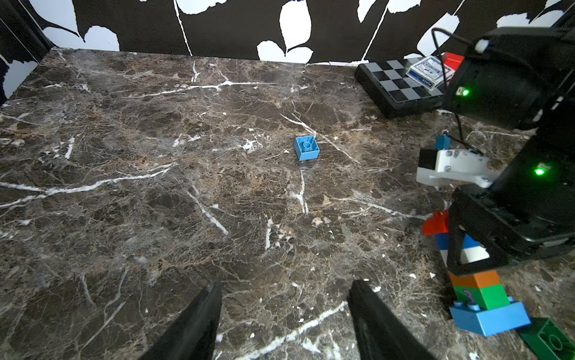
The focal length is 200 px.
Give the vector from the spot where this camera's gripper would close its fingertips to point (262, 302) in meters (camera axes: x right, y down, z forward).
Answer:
(-0.023, 0.086, 0.134)

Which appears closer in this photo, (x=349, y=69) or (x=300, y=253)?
(x=300, y=253)

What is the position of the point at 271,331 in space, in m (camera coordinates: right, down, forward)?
(-0.012, 0.157, 0.217)

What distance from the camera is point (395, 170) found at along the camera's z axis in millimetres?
351

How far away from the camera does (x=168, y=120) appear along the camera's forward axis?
35.1 cm

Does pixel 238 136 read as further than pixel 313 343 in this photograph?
Yes

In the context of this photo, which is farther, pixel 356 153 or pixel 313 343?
pixel 356 153

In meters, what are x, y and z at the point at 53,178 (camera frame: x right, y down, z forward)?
(-0.313, 0.005, 0.275)

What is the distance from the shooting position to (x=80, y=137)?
313mm

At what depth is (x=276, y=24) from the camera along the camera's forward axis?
17.80 inches

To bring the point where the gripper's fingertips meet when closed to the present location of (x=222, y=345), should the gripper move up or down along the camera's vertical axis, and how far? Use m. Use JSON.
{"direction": "down", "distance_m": 0.113}

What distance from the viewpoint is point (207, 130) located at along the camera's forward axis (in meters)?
0.350

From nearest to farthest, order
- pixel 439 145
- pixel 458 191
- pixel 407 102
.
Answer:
pixel 458 191 < pixel 439 145 < pixel 407 102

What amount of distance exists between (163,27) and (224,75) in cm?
16.0

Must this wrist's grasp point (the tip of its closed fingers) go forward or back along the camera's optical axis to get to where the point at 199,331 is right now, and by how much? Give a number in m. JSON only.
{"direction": "back", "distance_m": 0.022}

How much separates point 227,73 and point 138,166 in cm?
25.4

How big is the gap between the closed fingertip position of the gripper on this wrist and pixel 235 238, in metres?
0.180

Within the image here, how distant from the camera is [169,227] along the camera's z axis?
0.260 m

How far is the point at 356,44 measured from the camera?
0.504m

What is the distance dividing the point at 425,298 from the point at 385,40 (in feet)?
1.735

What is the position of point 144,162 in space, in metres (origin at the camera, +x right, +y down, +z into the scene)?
(-0.207, -0.017, 0.303)

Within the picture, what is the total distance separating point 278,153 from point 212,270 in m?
0.189

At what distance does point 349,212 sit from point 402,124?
0.245m

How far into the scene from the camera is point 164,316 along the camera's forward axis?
0.696 feet

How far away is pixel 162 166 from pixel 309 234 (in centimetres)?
23.6

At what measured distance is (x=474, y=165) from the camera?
23.0 cm

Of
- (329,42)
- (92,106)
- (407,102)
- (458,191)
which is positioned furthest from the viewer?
(329,42)
